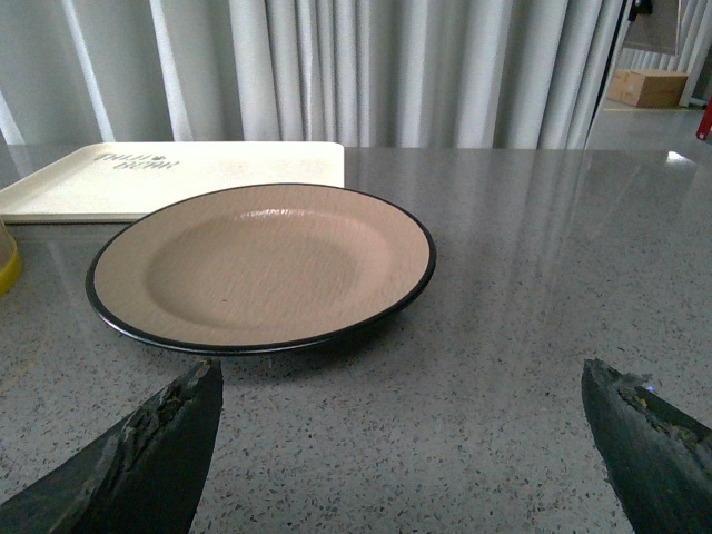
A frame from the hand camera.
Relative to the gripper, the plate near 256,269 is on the left.
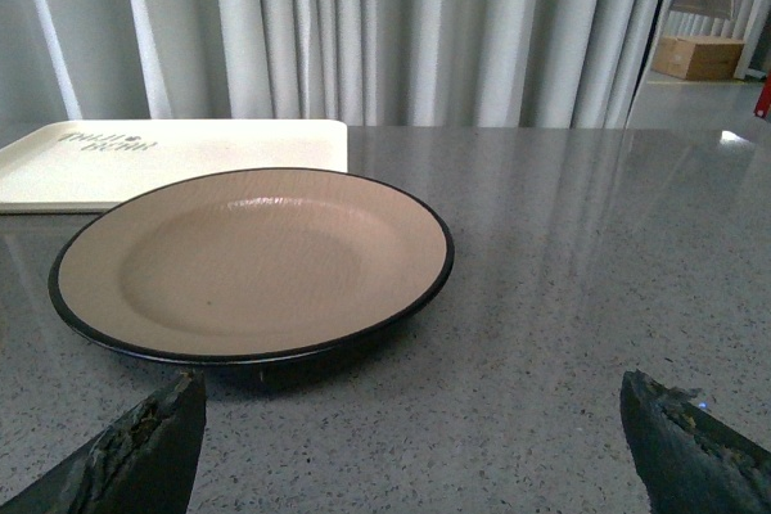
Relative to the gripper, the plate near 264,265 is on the left.
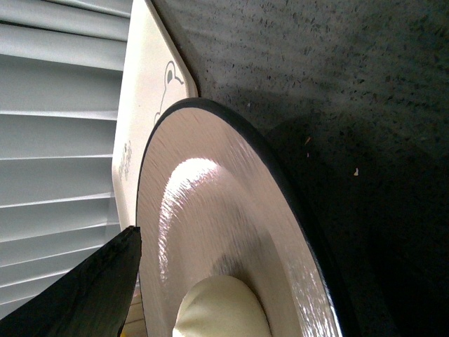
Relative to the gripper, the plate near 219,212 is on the left.
